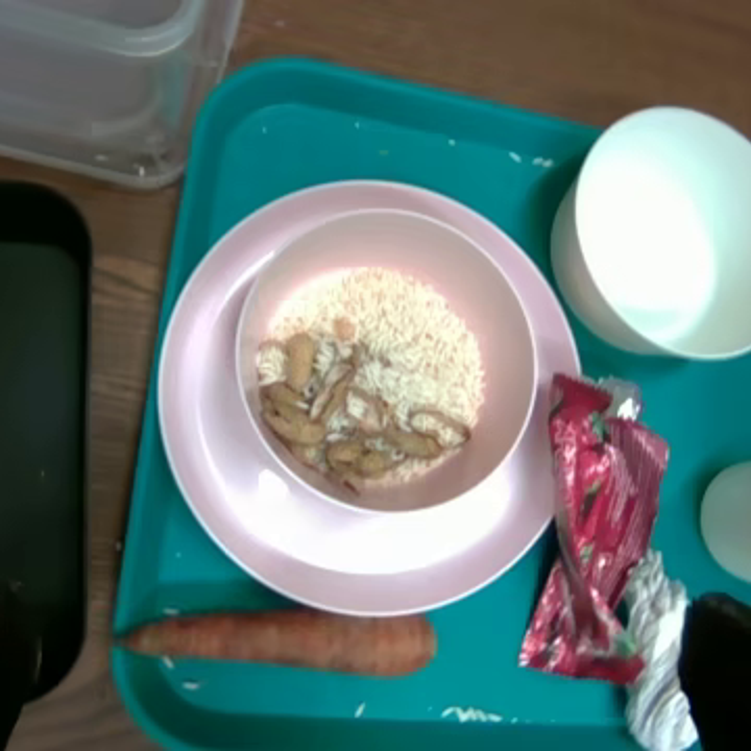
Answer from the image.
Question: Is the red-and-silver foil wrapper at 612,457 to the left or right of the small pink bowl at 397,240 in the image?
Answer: right

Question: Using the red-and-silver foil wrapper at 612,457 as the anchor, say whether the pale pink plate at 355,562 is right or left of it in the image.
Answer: left

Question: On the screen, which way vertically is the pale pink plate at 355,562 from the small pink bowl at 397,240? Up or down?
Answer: down

